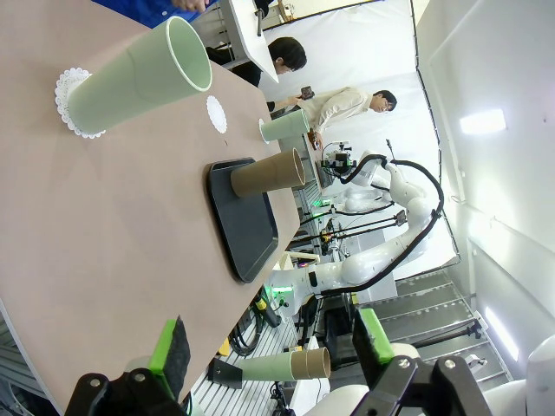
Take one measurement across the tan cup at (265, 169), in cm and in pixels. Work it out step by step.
Actual span ~ 6.9 cm
Endpoints: (263, 159), (270, 190)
Apparent span = sqrt((270 - 263)**2 + (190 - 159)**2) = 32 px
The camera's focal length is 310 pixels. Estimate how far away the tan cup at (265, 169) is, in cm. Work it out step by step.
Distance from the camera = focal length * actual span / apparent span = 310 * 6.9 / 32 = 66.8 cm
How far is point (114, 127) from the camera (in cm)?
37.4
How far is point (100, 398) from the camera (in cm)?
7.4
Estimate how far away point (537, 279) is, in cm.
210.5
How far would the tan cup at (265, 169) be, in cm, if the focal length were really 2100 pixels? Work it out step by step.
Distance from the camera = focal length * actual span / apparent span = 2100 * 6.9 / 32 = 452.8 cm
